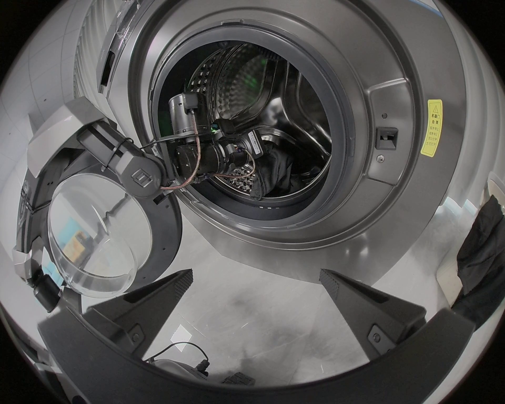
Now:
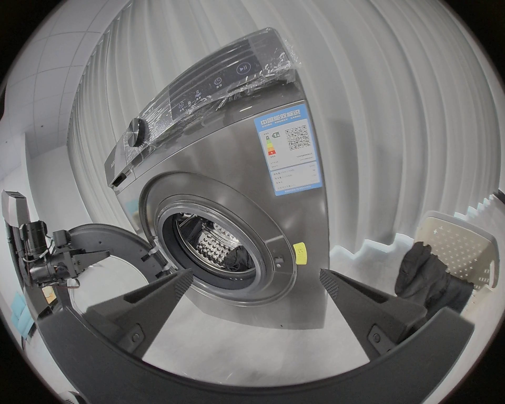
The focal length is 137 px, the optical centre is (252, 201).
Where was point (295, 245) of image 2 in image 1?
[430, 103]
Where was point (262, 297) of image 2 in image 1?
[313, 235]
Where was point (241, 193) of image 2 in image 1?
out of view
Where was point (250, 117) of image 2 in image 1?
out of view
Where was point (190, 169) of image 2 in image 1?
out of view
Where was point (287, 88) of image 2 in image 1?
out of view
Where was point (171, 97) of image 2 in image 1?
out of view
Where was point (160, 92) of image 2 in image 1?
out of view
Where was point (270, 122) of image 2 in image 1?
out of view
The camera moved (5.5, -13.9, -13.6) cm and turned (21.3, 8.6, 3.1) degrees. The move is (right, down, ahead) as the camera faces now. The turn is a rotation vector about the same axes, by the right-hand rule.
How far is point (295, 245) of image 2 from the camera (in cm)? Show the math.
In image 1: (430, 103)
Lens distortion: too large to triangulate
Depth by eye: about 22.5 cm
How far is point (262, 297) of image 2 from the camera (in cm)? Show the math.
In image 1: (313, 235)
Lens distortion: too large to triangulate
Depth by eye: about 34.9 cm
